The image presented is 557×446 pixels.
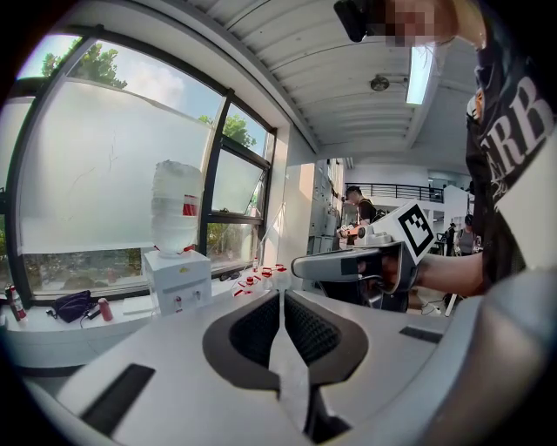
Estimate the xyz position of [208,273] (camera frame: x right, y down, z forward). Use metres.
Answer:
(-0.399, 0.270, 0.656)

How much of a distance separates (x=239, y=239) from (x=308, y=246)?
0.959 meters

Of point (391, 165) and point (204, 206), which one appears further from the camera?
point (391, 165)

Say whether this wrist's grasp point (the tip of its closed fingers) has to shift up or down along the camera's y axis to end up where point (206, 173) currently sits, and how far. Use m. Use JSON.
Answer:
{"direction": "up", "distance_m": 0.548}

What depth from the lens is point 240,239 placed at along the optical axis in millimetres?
1850

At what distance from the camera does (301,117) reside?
181.2cm

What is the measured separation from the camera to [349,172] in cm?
673.0

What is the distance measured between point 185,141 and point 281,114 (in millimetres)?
1368

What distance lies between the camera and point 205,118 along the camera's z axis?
3.451 feet

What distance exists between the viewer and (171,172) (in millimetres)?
488

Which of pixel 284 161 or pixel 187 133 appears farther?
pixel 284 161

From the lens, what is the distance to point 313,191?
5.193ft

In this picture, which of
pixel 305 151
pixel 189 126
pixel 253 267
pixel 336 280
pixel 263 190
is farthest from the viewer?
pixel 305 151

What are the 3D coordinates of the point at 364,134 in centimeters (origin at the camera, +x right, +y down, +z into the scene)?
(161.5, -175.1, 198.4)

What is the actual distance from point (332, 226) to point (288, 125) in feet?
6.563

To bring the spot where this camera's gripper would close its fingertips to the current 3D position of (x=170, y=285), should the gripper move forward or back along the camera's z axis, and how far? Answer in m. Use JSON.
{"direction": "forward", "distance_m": 0.355}

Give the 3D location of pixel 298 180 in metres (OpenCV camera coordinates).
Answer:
(0.247, -0.591, 1.678)

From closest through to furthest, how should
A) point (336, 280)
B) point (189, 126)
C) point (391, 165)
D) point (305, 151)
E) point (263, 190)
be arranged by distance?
point (336, 280) < point (189, 126) < point (263, 190) < point (305, 151) < point (391, 165)

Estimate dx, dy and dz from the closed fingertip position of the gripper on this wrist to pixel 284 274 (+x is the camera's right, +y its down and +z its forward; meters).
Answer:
(0.041, 0.554, 1.450)

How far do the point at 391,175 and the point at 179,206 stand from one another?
8.302m

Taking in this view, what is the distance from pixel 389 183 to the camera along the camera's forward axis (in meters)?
5.523

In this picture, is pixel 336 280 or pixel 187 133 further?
pixel 187 133

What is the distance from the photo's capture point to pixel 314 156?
8.948ft

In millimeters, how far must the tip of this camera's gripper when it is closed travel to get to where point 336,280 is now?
63

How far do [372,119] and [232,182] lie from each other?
241.5 cm

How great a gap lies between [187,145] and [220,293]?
1419mm

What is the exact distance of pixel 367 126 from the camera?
5.740ft
